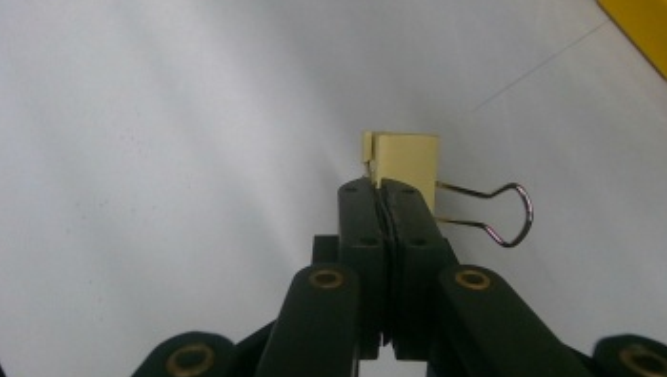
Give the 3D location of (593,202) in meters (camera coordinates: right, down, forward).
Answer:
(0.111, 0.006, 0.173)

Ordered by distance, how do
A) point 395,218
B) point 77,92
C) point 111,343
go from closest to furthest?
1. point 395,218
2. point 111,343
3. point 77,92

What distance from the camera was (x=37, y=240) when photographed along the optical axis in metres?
0.16

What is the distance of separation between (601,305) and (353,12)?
6.47 inches

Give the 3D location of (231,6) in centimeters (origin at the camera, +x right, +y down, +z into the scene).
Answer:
(-4.6, -8.2, 18.9)

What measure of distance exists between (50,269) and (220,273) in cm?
6.6

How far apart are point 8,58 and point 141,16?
0.06 meters

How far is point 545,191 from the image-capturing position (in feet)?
0.57

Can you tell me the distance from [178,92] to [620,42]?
0.655 feet

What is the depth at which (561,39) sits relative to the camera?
190 mm

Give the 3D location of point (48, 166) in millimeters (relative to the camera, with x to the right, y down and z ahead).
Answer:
(-116, -9, 170)

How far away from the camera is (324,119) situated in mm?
179

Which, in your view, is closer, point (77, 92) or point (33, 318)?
point (33, 318)

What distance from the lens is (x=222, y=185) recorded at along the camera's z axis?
17.1cm

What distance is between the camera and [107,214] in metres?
0.17

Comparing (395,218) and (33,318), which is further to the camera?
(33,318)

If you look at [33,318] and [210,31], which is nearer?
[33,318]

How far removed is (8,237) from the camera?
16.4 cm

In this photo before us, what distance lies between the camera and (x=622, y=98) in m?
0.18

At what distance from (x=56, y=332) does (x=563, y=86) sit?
0.23 m

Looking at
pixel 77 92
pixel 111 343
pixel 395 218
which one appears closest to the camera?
pixel 395 218

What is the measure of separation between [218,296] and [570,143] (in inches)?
6.37

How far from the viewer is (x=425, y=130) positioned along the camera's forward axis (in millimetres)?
179
